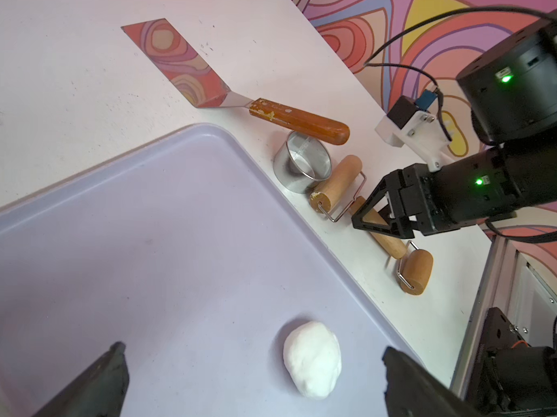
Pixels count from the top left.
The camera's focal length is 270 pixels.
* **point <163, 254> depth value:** 228 mm
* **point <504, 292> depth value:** 483 mm
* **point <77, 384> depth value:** 69 mm
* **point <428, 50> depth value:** 543 mm
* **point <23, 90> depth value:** 227 mm
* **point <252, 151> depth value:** 338 mm
